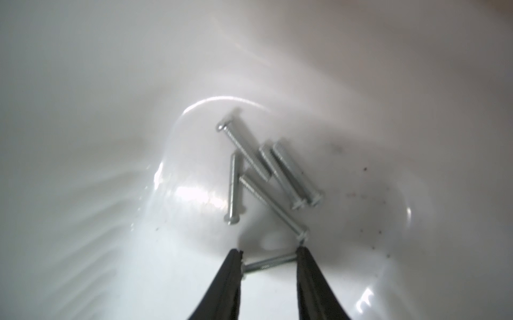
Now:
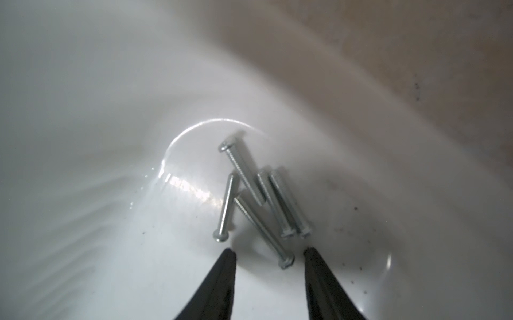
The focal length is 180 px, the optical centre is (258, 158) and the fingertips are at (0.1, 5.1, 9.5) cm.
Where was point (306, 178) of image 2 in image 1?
[308, 146]
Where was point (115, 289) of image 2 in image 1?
[138, 289]
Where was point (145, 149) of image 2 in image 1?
[146, 141]
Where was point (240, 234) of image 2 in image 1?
[251, 215]
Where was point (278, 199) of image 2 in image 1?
[284, 172]
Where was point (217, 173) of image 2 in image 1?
[219, 155]
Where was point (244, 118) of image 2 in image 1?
[238, 94]
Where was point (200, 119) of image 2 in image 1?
[195, 101]
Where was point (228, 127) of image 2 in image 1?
[224, 105]
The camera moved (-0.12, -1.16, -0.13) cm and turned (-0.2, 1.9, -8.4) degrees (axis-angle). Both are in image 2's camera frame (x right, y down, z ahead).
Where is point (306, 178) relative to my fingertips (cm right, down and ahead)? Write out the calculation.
Same point in image 1: (308, 146)
Lens distortion: small
Without the rotation = (308, 146) rotated by (0.2, -1.9, 8.4) degrees = (303, 152)
Parallax in y = 152 - 178 = -26 px
Pixels from centre = 152 - 158 = -6 px
Depth = (focal length × move down - pixels from centre × move ahead) / parallax = (180 × (-1.16) - (-6) × (-0.13)) / (-26) = (-208.8 - 0.78) / (-26) = -209.58 / (-26) = 8.1 cm
Right of the camera = (x - centre x) × depth / focal length = (306 - 258) × 8.1 / 180 = 2.2 cm
Down from the camera = (y - centre y) × depth / focal length = (178 - 158) × 8.1 / 180 = 0.9 cm
Offset = (right, down, depth) - fingertips = (2.2, 0.9, 8.1) - (0.1, 5.1, 9.5) = (2.1, -4.2, -1.4) cm
If I closed now, would that point be between the fingertips? no
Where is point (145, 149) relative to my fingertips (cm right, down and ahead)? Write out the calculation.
Same point in image 1: (146, 141)
Lens distortion: small
Without the rotation = (146, 141) rotated by (0.2, -1.9, 8.4) degrees = (141, 123)
Parallax in y = 123 - 149 = -26 px
Pixels from centre = 123 - 158 = -35 px
Depth = (focal length × move down - pixels from centre × move ahead) / parallax = (180 × (-1.16) - (-35) × (-0.13)) / (-26) = (-208.8 - 4.55) / (-26) = -213.35 / (-26) = 8.2 cm
Right of the camera = (x - centre x) × depth / focal length = (145 - 258) × 8.2 / 180 = -5.1 cm
Down from the camera = (y - centre y) × depth / focal length = (149 - 158) × 8.2 / 180 = -0.4 cm
Offset = (right, down, depth) - fingertips = (-5.1, -0.4, 8.2) - (0.1, 5.1, 9.5) = (-5.2, -5.5, -1.3) cm
If I closed now, would that point be between the fingertips? no
